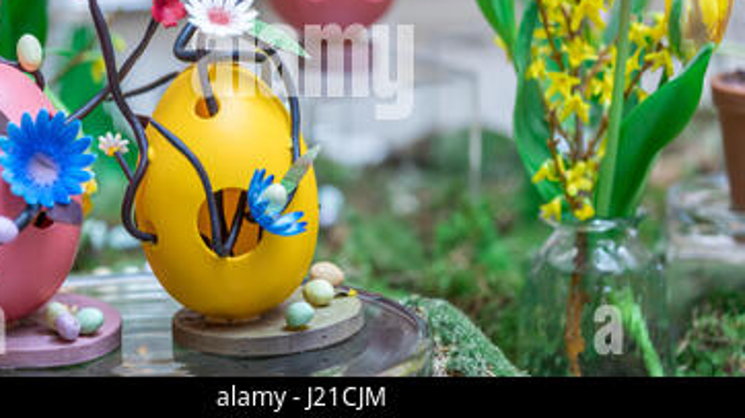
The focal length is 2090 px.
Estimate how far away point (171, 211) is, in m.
1.188
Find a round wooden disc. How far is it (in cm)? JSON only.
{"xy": [19, 338], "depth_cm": 118.5}
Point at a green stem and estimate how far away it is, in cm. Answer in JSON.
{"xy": [616, 103], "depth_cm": 132.2}
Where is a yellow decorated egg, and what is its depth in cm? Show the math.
Location: (229, 178)
Edges: (213, 66), (233, 318)
Size in pixels = sqrt((233 - 213)**2 + (318 - 66)**2) = 253 px
True size ~ 14.4 cm
Depth = focal length * true size / size in pixels = 2090 * 14.4 / 253 = 119.0 cm
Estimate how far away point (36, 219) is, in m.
1.187
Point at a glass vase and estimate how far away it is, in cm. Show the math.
Location: (595, 305)
Edges: (593, 375), (595, 221)
Size in pixels = sqrt((595 - 593)**2 + (375 - 221)**2) = 154 px
True size ~ 10.1 cm
Depth = focal length * true size / size in pixels = 2090 * 10.1 / 154 = 137.1 cm
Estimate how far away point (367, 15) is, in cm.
167.2
